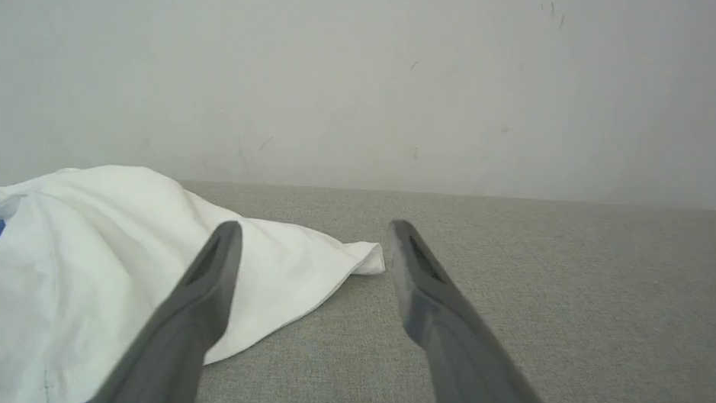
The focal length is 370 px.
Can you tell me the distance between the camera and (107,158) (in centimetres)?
56.2

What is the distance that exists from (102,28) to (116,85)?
0.252 feet

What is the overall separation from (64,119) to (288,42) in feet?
1.190

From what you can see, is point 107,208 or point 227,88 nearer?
point 107,208

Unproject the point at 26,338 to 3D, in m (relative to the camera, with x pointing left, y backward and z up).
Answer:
(0.179, -0.182, -0.074)

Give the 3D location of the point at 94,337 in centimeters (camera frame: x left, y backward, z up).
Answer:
(14.2, -18.8, -7.4)

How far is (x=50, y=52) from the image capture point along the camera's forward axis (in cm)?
47.0

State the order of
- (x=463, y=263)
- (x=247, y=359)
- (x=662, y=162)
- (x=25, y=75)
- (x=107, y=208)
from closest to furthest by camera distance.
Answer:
(x=247, y=359)
(x=107, y=208)
(x=463, y=263)
(x=25, y=75)
(x=662, y=162)

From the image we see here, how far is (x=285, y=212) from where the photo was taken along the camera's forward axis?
39.1 cm

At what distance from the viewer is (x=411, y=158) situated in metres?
0.591

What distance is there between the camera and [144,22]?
461 millimetres

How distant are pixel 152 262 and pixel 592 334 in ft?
1.059

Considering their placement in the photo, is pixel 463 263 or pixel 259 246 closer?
pixel 259 246

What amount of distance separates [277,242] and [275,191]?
0.147 m

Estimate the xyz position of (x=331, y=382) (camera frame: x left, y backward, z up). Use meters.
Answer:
(0.017, -0.230, -0.112)

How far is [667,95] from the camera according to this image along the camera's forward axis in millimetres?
558

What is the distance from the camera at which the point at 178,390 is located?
0.201 feet

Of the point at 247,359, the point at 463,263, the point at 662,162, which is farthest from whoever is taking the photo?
the point at 662,162

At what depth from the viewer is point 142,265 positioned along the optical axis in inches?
9.56

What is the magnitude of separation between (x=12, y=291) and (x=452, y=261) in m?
0.320

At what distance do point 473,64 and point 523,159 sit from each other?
17.8 centimetres

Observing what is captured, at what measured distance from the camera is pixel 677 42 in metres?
0.518

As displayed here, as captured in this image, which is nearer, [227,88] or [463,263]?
[463,263]
